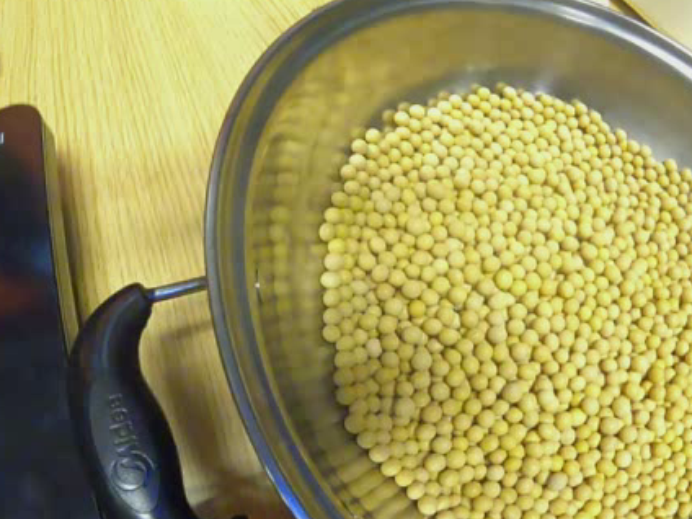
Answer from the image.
**Question:** Seen from the camera, which is farther off, point (x=134, y=209) or point (x=216, y=79)?
A. point (x=134, y=209) B. point (x=216, y=79)
**Answer:** B

**Question:** Would you say point (x=85, y=377) lies more than 7 cm from where the camera is?
A. Yes B. No
**Answer:** A

**Question:** How far is point (x=8, y=178) from me, looking through this camera?
A. 8 cm B. 15 cm
**Answer:** B

**Question:** what is distance of point (x=49, y=144) to the camera
A. 17 cm B. 34 cm C. 69 cm
**Answer:** A

